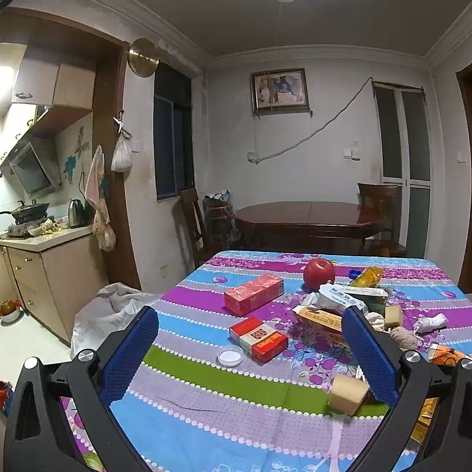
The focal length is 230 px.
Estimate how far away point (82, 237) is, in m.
1.259
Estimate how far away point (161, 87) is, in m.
1.647
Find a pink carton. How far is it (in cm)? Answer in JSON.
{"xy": [254, 295], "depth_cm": 46.7}
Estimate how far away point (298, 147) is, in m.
2.160
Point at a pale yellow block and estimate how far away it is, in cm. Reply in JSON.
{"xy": [347, 393], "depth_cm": 20.7}
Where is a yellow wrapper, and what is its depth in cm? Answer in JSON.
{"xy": [370, 277], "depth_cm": 48.3}
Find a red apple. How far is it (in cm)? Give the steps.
Position in the image: (319, 273)
Edge pixels: (302, 275), (335, 275)
Apparent size = 335 - 302 = 33 px
True size: about 7.8 cm
Depth = focal length * true size / apparent size = 230 * 7.8 / 33 = 54.4 cm
